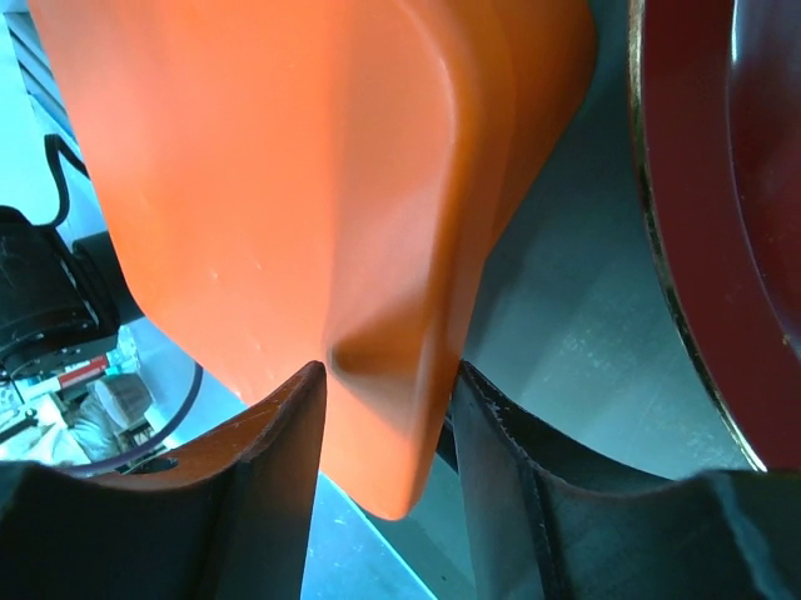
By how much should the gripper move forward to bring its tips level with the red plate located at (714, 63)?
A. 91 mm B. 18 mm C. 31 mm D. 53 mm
B
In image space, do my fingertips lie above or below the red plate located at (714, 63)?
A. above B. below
B
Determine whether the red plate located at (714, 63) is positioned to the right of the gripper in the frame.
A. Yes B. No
A
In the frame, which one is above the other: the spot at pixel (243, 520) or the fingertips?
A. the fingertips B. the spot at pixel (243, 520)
A
